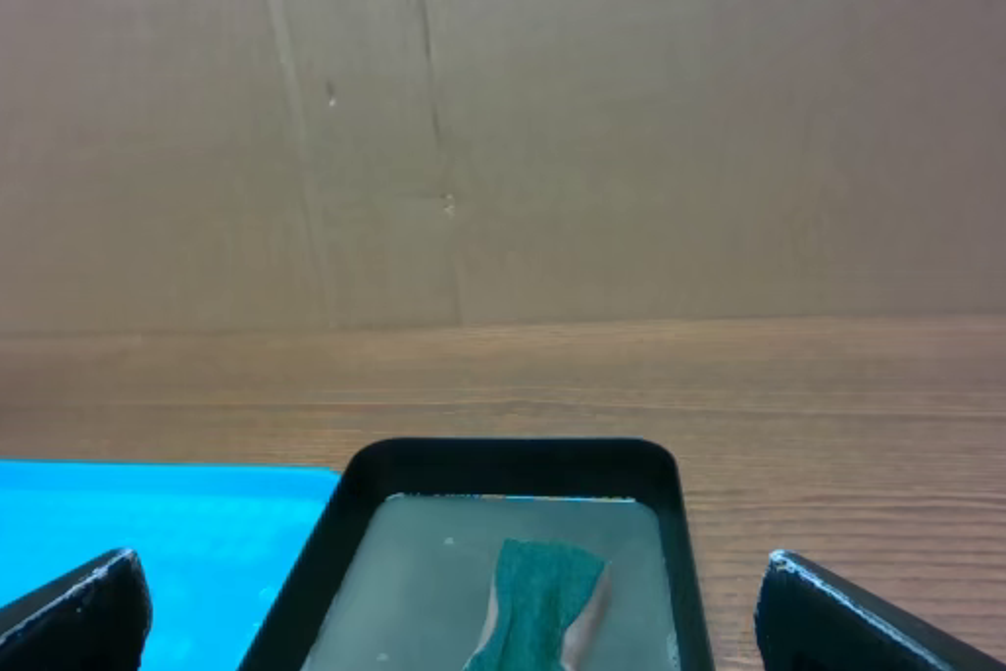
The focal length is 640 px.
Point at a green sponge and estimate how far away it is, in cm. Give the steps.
Location: (548, 591)
Endpoints: (488, 620), (587, 644)
Apparent span = sqrt((587 - 488)^2 + (644 - 620)^2) = 102 px
Real span ≈ 4.5 cm
Distance from the camera = focal length * real span / apparent span = 640 * 4.5 / 102 = 28.2 cm
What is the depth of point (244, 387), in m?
0.59
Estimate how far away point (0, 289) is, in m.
0.78
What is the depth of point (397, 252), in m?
0.64
